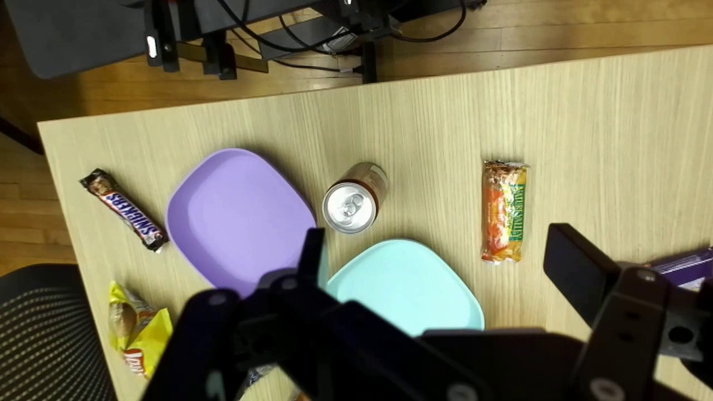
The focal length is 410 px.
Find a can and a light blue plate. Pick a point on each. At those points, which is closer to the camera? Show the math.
Can: at (352, 201), depth ≈ 40.2 cm
Light blue plate: at (397, 277), depth ≈ 52.5 cm
Compare the depths: 40.2 < 52.5
Closer to the camera: can
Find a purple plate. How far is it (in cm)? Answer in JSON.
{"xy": [238, 213], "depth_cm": 54.2}
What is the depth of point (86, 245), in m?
0.604
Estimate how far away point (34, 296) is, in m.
0.763
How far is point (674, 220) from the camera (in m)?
0.450
